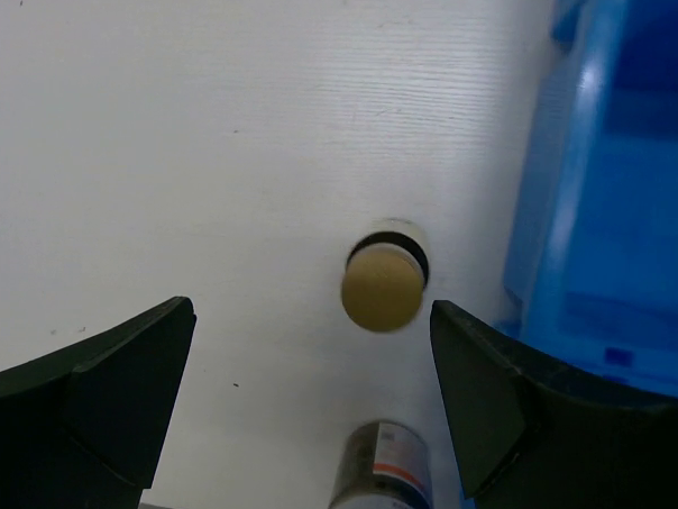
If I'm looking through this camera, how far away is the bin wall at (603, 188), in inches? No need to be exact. 11 in or so.
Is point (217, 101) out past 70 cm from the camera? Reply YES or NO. NO.
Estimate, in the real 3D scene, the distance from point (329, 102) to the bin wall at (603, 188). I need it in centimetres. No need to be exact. Estimated: 18 cm.
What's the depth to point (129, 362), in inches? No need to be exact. Close to 4 in.
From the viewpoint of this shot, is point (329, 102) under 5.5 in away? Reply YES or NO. NO.
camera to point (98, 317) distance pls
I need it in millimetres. 336 mm or so.
